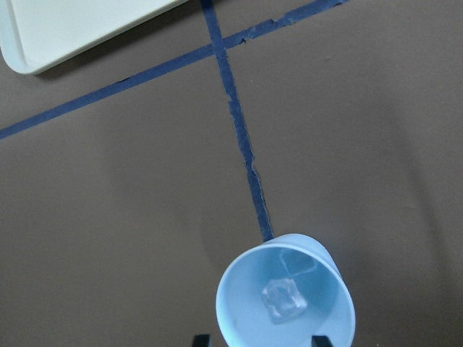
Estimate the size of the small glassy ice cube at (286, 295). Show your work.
Physical size ≈ 2.8 cm
Edges: (266, 306), (298, 290)
Size in pixels = √((298 - 266)² + (306 - 290)²) = 36 px
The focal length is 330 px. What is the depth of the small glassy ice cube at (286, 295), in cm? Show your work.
Distance from the camera = focal length × physical size / size in pixels = 330 × 2.8 / 36 = 25.7 cm
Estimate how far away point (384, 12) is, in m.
0.24
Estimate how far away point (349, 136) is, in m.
0.25
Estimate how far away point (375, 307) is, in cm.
24.8
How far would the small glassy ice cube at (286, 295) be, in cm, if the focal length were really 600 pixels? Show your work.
Distance from the camera = focal length × physical size / size in pixels = 600 × 2.8 / 36 = 46.7 cm
